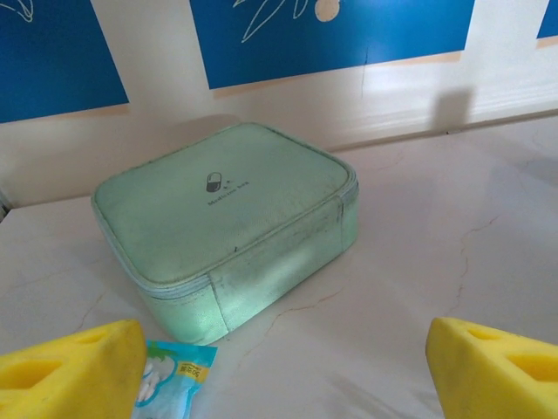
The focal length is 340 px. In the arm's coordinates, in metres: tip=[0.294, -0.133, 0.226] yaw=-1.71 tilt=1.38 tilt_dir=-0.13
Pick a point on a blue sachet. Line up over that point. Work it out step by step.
Blue sachet: at (174, 371)
Where the gripper would land: below the image
Offset right in the image ≈ -0.108 m
Offset up in the image ≈ 0.097 m
Image right, in the arm's axes = (cos(yaw), sin(yaw)) = (cos(-1.71), sin(-1.71)) = (-0.139, -0.990)
Image up, in the arm's axes = (-sin(yaw), cos(yaw)) = (0.990, -0.139)
Move = offset right × image right + offset up × image up = -0.108 × (-0.139, -0.990) + 0.097 × (0.990, -0.139) = (0.111, 0.093) m
New position = tip + move = (0.294, -0.133) + (0.111, 0.093) = (0.405, -0.040) m
Distance to move = √(0.111² + 0.093²) = 0.145 m
Lined up before moving (within 0.02 m)? 0.145 ≥ 0.02, so no
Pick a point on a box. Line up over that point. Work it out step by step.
Box: at (227, 209)
Where the gripper would land: below the image
Offset right in the image ≈ -0.066 m
Offset up in the image ≈ 0.227 m
Image right, in the arm's axes = (cos(yaw), sin(yaw)) = (cos(-1.71), sin(-1.71)) = (-0.139, -0.990)
Image up, in the arm's axes = (-sin(yaw), cos(yaw)) = (0.990, -0.139)
Move = offset right × image right + offset up × image up = -0.066 × (-0.139, -0.990) + 0.227 × (0.990, -0.139) = (0.234, 0.034) m
New position = tip + move = (0.294, -0.133) + (0.234, 0.034) = (0.528, -0.099) m
Distance to move = √(0.234² + 0.034²) = 0.236 m
Lined up before moving (within 0.02 m)? 0.236 ≥ 0.02, so no
